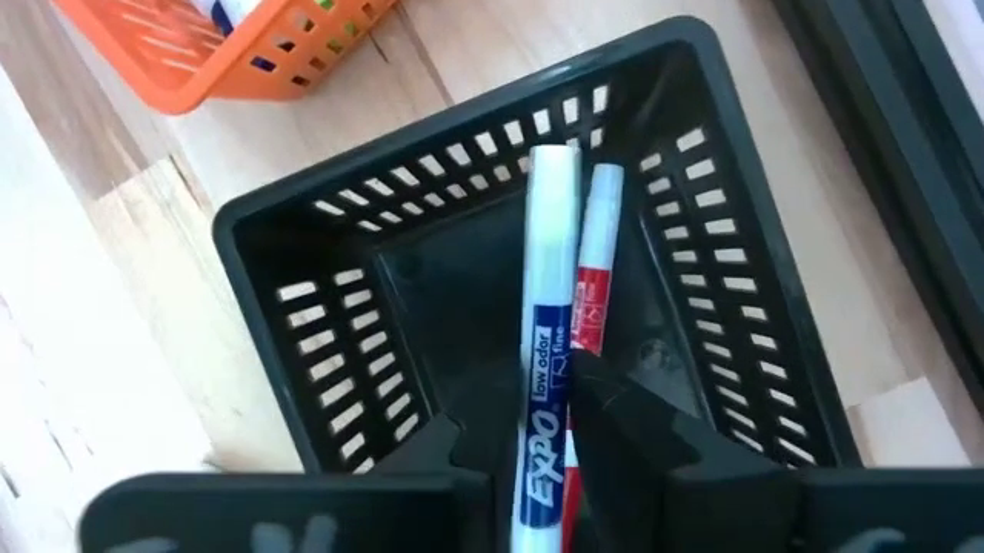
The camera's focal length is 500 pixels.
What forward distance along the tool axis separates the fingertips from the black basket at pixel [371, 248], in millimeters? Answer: 51 millimeters
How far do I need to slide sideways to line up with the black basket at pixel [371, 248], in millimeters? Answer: 48 millimeters left
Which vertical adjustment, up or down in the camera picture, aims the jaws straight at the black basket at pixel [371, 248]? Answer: up
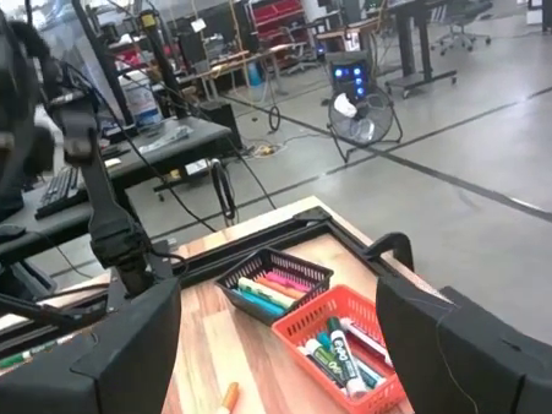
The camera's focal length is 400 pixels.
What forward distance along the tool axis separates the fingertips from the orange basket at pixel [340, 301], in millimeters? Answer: 349 millimeters
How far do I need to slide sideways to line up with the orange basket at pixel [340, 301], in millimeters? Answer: 120 millimeters right
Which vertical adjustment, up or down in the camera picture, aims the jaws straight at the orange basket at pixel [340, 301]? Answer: down
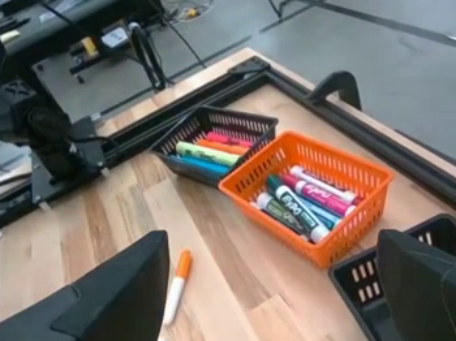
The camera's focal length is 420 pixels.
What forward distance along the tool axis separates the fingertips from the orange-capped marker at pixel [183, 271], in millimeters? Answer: 291 millimeters
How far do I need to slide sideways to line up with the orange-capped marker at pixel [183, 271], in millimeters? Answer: 64 millimeters left
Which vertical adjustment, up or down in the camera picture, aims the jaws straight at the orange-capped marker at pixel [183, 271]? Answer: down
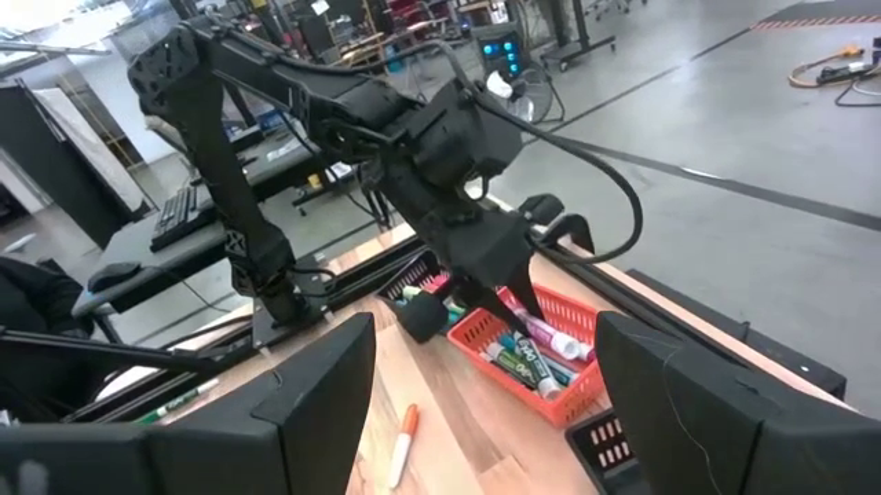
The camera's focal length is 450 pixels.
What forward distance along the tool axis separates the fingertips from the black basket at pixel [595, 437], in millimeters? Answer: 173 millimeters
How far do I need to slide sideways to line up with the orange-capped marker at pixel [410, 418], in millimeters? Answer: 43 millimeters left
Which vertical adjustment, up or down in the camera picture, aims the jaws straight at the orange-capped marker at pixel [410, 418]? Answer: down
